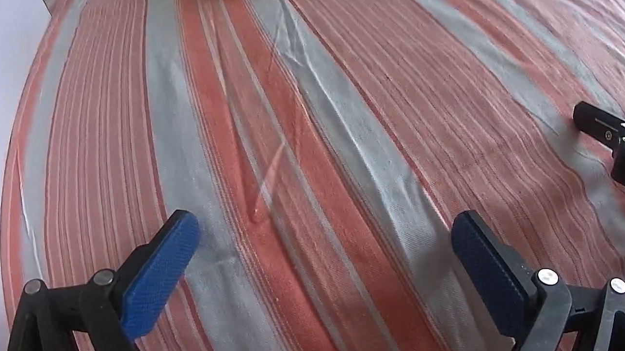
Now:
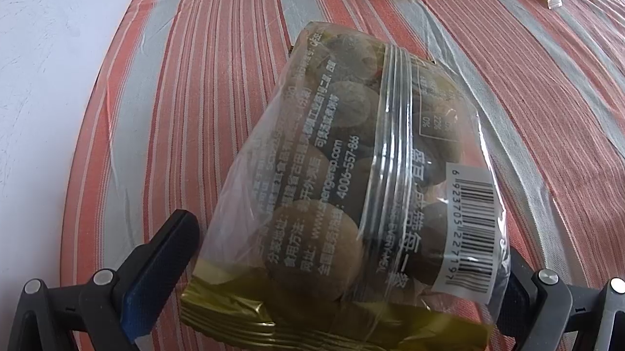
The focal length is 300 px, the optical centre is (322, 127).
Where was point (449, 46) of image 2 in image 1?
[300, 36]
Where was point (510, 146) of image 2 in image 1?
[361, 136]
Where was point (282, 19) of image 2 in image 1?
[143, 47]
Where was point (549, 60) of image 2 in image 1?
[432, 24]
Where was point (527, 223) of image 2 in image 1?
[382, 223]
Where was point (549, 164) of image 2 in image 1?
[419, 147]
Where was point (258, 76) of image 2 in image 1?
[116, 111]
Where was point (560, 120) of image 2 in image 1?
[440, 91]
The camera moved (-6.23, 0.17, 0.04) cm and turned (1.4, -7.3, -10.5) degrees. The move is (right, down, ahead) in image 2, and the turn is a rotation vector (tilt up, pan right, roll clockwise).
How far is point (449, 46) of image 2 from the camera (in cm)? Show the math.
Match in image 1: (300, 36)
Lens distortion: too large to triangulate
Estimated depth ≈ 17.5 cm
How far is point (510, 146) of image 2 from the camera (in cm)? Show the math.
Match in image 1: (361, 136)
Lens distortion: too large to triangulate
Estimated depth ≈ 13.1 cm
